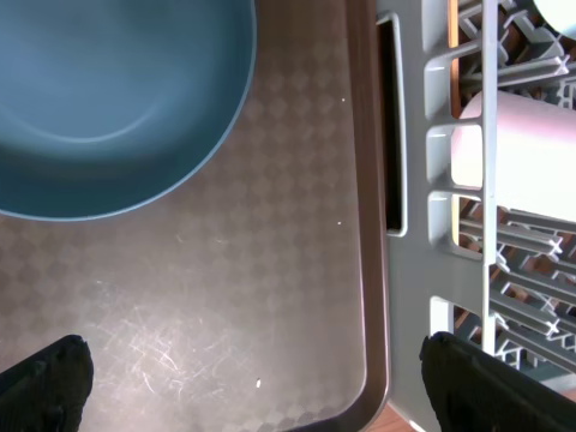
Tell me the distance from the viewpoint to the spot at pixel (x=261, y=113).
268mm from the camera.
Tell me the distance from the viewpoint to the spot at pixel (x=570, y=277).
364mm from the camera.
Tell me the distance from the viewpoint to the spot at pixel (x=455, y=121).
232mm from the camera.
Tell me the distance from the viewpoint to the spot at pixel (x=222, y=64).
231mm from the camera.
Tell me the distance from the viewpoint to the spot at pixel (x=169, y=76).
242mm from the camera.
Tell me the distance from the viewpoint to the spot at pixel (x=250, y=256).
281mm from the camera.
